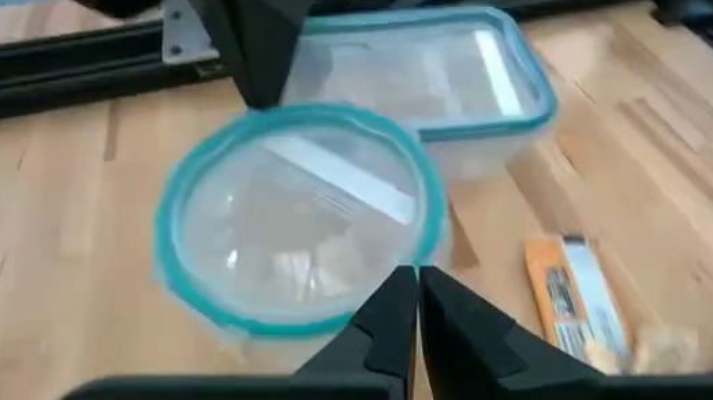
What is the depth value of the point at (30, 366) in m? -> 0.220 m
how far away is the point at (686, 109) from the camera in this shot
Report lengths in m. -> 0.317 m
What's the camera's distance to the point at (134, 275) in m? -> 0.251 m
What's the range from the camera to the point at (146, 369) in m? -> 0.217 m
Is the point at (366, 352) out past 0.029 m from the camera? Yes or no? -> Yes
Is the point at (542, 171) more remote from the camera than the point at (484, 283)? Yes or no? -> Yes
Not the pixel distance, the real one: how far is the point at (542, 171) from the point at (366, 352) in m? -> 0.256 m
